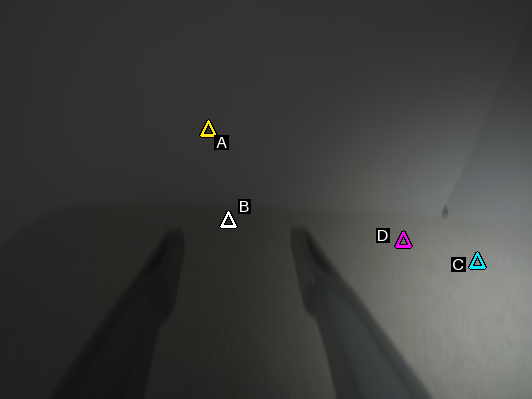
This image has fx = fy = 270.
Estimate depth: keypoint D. Roughly 391 mm
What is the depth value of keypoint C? Roughly 359 mm
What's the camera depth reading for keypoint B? Roughly 408 mm
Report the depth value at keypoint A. Roughly 589 mm
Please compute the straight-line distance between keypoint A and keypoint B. Roughly 268 mm
